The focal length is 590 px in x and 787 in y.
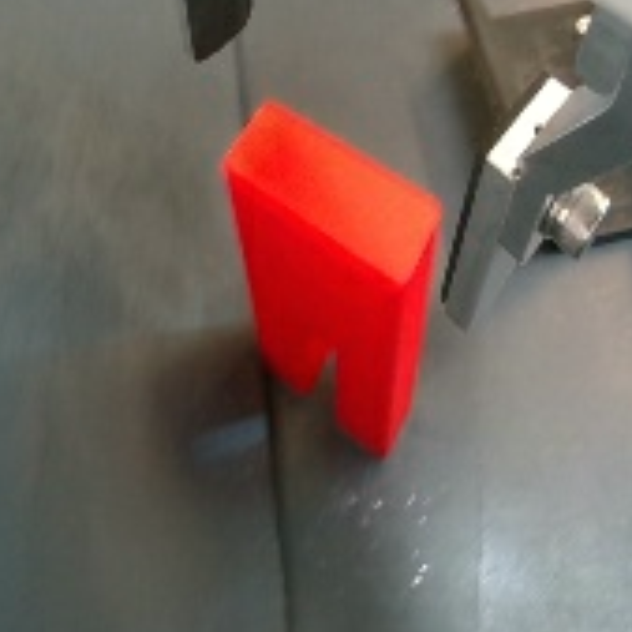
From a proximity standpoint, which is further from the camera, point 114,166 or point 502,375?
point 502,375

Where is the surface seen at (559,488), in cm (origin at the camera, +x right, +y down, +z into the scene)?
(9.5, 5.0, 23.4)

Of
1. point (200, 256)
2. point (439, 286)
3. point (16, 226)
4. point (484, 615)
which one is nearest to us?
point (16, 226)

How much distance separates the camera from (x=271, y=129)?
0.583 feet

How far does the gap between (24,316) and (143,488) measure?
0.06 meters

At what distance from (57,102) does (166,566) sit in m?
0.14

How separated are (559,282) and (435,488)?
0.10 metres

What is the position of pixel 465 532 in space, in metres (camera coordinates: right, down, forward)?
(0.057, 0.062, 0.230)

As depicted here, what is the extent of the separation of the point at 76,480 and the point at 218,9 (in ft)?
0.37

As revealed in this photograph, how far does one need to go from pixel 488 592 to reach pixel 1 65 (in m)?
0.23

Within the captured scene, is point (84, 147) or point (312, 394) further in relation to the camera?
point (312, 394)

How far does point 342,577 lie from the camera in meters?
0.23

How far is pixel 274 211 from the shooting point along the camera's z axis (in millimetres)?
171

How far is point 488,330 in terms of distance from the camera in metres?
0.26

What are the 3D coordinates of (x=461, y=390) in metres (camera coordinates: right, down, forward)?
(0.062, 0.023, 0.252)

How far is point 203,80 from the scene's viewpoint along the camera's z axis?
0.29 metres

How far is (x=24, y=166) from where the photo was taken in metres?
0.20

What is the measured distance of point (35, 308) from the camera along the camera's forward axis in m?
0.19

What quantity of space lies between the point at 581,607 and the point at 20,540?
18.9cm

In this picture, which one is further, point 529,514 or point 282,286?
point 529,514

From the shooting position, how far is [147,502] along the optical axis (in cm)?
19.1

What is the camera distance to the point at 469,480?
9.34 inches

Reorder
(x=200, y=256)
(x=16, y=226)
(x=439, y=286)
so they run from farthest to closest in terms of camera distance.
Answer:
(x=439, y=286), (x=200, y=256), (x=16, y=226)
